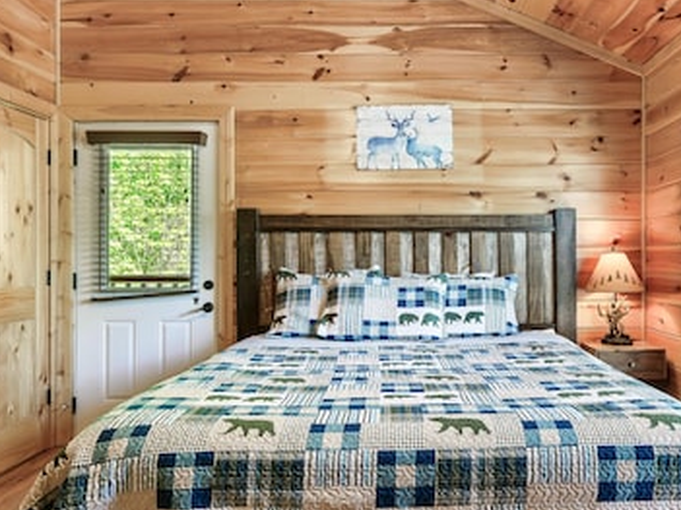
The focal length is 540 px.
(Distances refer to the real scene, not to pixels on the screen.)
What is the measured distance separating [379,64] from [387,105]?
0.85ft

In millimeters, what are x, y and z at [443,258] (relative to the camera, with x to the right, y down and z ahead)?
(653, 26, 3284)

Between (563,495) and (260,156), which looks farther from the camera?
(260,156)

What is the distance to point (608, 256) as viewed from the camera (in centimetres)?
300

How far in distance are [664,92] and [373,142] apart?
68.8 inches

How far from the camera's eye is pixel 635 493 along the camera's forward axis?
3.98ft

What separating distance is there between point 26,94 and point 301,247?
1759 millimetres

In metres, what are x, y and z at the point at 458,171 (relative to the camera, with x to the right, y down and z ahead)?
(0.76, -0.53, 3.35)

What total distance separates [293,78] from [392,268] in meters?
1.35

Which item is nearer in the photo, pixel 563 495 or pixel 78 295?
pixel 563 495

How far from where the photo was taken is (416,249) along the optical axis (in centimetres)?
331

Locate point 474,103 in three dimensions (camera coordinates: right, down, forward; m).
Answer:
(0.86, -0.95, 3.34)

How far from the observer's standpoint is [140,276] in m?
3.57

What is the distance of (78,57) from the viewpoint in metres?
3.65

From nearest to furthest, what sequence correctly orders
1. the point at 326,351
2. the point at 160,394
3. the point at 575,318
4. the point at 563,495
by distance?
the point at 563,495
the point at 160,394
the point at 326,351
the point at 575,318

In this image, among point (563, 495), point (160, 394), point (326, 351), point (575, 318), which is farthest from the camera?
point (575, 318)

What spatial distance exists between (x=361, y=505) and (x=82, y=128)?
322 centimetres

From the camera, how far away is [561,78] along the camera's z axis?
129 inches

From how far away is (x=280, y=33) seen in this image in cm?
351

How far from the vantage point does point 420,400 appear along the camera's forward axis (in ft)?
5.14

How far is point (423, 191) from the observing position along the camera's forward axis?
337cm

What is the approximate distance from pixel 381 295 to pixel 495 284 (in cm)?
65

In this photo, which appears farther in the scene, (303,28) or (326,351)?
(303,28)
